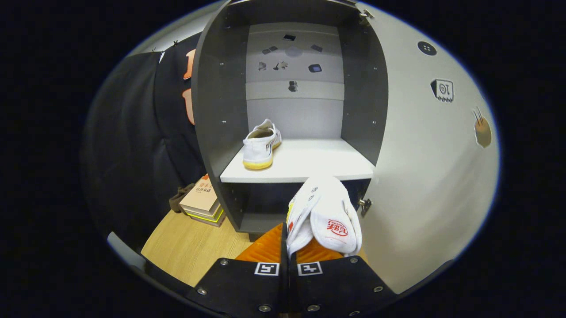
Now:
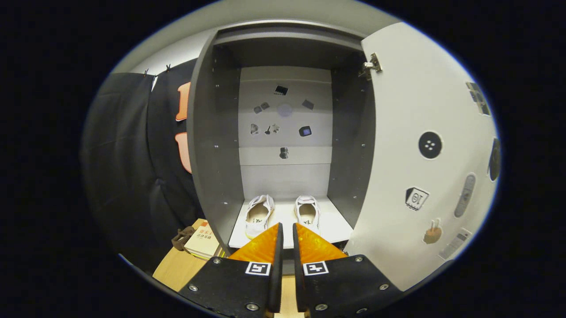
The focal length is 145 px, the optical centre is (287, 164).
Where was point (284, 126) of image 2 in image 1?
[292, 64]
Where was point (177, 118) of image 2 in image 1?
[184, 77]
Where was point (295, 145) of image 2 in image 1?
[304, 80]
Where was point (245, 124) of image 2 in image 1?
[253, 63]
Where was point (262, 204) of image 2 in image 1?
[267, 128]
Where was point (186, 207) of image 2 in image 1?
[191, 166]
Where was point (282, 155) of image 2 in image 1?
[291, 88]
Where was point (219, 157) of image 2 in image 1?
[223, 76]
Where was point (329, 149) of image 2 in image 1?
[341, 86]
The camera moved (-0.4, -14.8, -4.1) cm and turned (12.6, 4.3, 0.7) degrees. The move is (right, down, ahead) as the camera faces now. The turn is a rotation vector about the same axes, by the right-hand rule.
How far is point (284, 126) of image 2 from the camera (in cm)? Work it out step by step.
Same point in image 1: (292, 64)
Lens distortion: too large to triangulate
Estimated depth ≈ 50.9 cm
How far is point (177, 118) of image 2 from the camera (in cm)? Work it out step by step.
Same point in image 1: (184, 77)
Lens distortion: too large to triangulate
Estimated depth ≈ 61.9 cm
